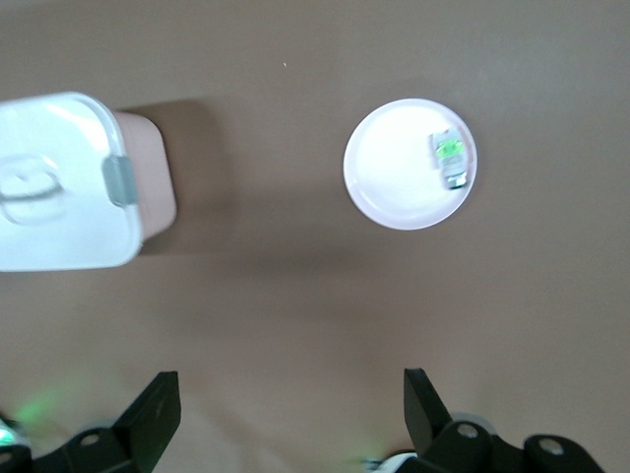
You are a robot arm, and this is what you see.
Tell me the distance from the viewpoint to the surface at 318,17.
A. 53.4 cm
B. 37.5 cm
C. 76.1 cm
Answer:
A
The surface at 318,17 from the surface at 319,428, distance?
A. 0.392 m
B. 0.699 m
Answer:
B
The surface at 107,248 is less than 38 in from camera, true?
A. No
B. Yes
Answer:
B
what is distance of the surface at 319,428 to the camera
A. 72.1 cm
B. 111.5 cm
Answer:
A
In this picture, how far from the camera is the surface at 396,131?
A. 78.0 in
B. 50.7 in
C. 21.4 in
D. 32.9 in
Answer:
C
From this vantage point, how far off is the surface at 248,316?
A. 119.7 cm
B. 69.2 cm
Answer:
B
